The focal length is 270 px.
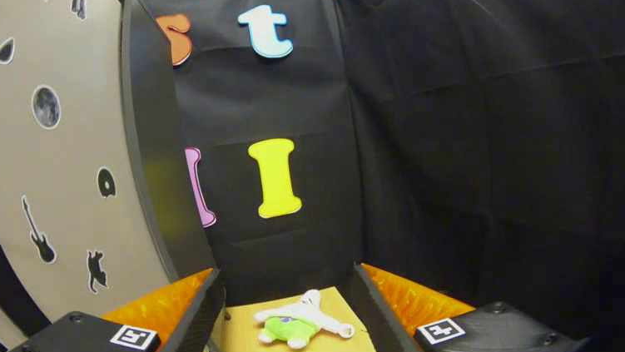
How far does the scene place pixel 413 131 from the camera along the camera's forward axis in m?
0.727

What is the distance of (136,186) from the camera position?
1.063 ft

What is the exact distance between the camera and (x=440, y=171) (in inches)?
25.68

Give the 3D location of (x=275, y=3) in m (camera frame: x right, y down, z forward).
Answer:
(-0.131, -0.785, 0.858)

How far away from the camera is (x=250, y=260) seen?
2.987 ft

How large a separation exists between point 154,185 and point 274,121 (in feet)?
1.970

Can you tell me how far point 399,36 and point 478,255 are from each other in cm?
71.0

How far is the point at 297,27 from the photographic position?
90.6cm

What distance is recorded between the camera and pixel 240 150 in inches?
34.02

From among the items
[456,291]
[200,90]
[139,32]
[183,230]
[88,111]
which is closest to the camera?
[88,111]

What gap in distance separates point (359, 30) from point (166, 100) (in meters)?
0.739

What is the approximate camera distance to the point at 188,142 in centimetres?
79.2

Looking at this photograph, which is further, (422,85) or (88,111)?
(422,85)

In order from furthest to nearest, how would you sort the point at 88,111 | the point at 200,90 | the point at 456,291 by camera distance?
the point at 200,90 → the point at 456,291 → the point at 88,111

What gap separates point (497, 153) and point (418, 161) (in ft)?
0.914

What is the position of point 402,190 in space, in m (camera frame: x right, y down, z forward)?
(0.296, 0.057, 0.842)

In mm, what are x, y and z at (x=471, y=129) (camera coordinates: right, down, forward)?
(367, -108, 522)

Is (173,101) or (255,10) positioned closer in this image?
(173,101)

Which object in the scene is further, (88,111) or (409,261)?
(409,261)

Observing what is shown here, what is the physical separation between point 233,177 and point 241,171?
0.125 ft

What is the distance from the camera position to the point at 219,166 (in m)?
0.841

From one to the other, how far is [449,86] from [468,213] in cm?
35.1

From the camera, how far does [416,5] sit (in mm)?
532
